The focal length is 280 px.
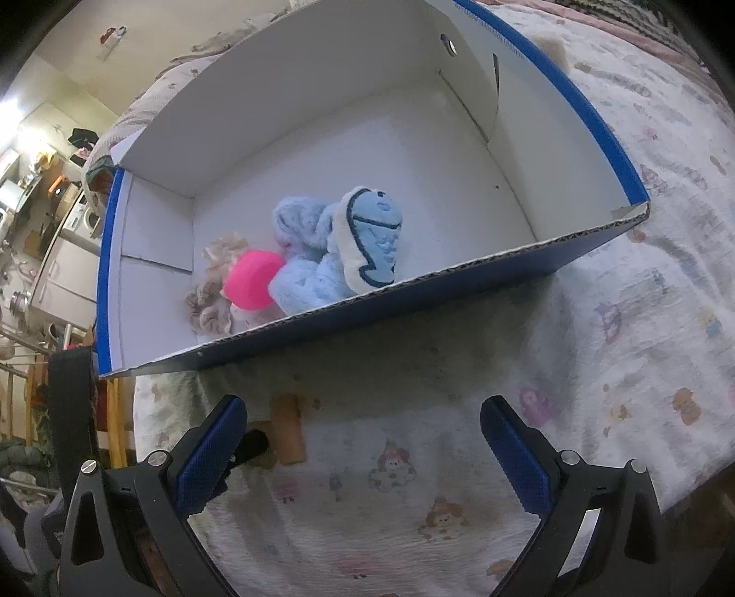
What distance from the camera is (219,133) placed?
0.695 feet

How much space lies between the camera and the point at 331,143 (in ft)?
0.735

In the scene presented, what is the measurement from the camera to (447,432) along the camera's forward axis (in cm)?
15.2

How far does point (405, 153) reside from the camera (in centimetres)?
19.9

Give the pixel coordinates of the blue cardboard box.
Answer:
[597, 239]

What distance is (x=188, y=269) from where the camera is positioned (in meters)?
0.272

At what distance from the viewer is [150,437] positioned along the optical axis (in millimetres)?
253

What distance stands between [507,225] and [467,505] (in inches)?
7.14

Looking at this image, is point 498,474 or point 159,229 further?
point 159,229

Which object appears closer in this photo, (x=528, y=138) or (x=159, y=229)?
(x=528, y=138)

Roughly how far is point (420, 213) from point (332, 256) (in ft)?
0.240

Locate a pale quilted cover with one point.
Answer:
(619, 358)

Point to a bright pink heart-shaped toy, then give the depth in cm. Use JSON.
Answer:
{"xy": [250, 285], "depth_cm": 18.2}

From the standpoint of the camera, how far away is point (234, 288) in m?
0.181

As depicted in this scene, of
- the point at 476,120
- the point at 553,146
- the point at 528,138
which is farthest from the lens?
the point at 476,120

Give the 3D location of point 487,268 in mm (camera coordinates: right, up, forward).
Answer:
(36, 15, 77)

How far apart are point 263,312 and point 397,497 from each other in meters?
0.163

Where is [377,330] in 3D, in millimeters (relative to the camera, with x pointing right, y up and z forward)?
(8, -8, 190)

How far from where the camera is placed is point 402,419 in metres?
0.166

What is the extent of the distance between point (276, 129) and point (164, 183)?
0.151 m
